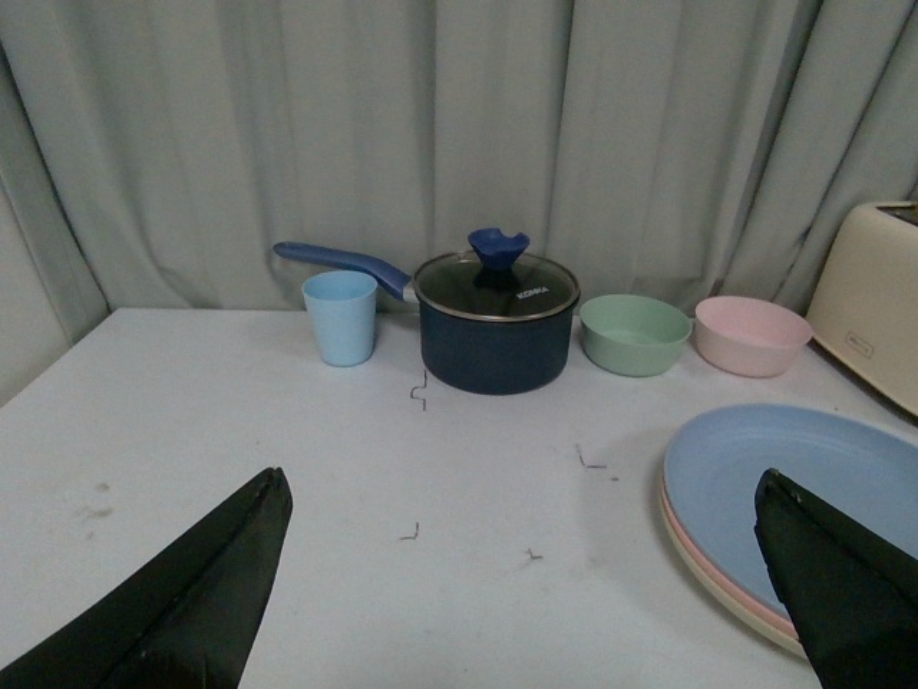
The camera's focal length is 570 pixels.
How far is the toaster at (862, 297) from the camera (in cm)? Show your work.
Physical span ≈ 18.5 cm
Edges: (862, 205), (862, 378)
Apparent span = 378 − 205 = 173 px
Depth = focal length × physical span / apparent span = 570 × 18.5 / 173 = 61.0 cm
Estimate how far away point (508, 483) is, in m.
0.469
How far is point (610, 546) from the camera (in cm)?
41.1
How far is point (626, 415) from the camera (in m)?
0.553
